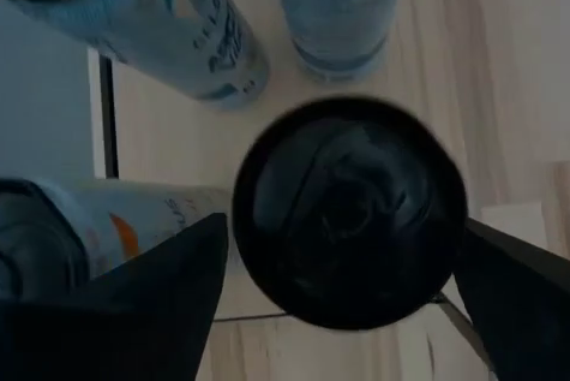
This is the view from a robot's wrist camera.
Is the gap between the fingertips and the can at (x=138, y=1) smaller than 9 in? Reply YES or NO. Answer: YES.
